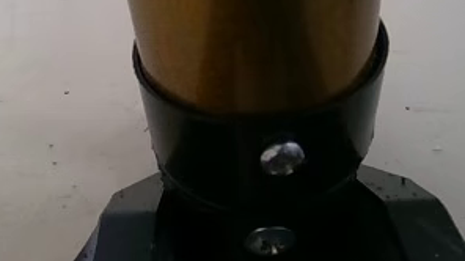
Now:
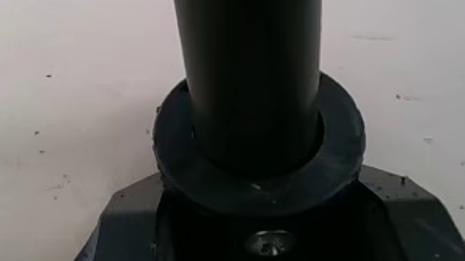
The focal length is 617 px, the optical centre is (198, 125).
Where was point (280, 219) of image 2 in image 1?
moved
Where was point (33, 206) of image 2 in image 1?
[42, 214]
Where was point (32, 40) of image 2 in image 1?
[53, 60]
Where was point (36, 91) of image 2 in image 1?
[53, 107]
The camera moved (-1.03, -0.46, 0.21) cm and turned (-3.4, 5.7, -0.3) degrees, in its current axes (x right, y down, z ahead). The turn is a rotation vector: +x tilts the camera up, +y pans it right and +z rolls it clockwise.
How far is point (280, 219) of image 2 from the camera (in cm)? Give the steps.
Match in image 1: it moved, so can't triangulate
Depth by eye ≈ 7.5 cm
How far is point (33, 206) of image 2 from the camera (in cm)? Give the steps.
Match in image 1: (42, 214)
Lens distortion: small
With the camera's turn undone = (42, 214) rotated by (3.4, -5.7, 0.3) degrees = (-24, 178)
Shift in x = -24 − 33 = -57 px
Pixels from centre = -24 − 198 = -222 px
Depth = (focal length × move right − pixels from centre × move ahead) / shift = (617 × (-1.03) − (-222) × 0.21) / (-57) = (-635.51 − (-46.62)) / (-57) = -588.89 / (-57) = 10.3 cm
